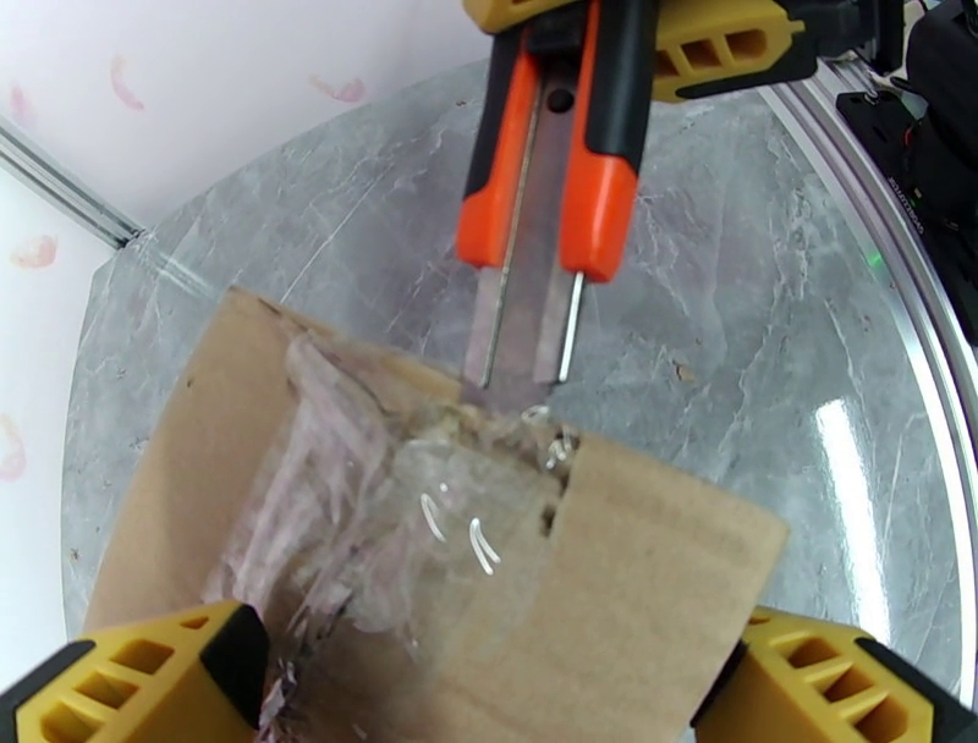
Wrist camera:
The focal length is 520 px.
Hey, is the hand aimed at the orange knife seen at column 543, row 183 to within about 30 mm? Write 1 for yes and 0 for no.
0
How much higher or lower than the tool line is the taped box seen at column 490, row 573, as seen by the wrist camera? No need to be exact.
up by 23 mm
How far back from the lens is the taped box seen at column 490, row 573? No need to be exact.
76 mm
